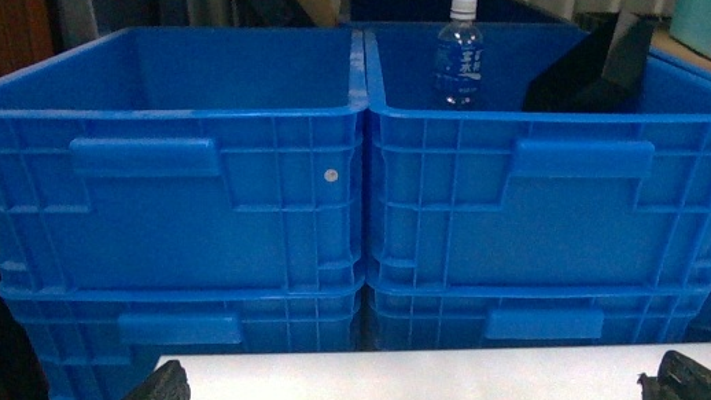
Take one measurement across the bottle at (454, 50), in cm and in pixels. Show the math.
True size ≈ 5.4 cm
Edge pixels: (436, 49), (480, 53)
Apparent size = √((480 − 436)² + (53 − 49)²) = 44 px
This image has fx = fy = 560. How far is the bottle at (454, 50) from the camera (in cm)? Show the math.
Depth = focal length × true size ÷ apparent size = 560 × 5.4 ÷ 44 = 68.7 cm
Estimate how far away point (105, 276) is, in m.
0.454
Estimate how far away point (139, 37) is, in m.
0.718
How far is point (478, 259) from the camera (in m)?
0.466
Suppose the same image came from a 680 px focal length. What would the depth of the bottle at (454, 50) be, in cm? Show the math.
Depth = focal length × true size ÷ apparent size = 680 × 5.4 ÷ 44 = 83.5 cm
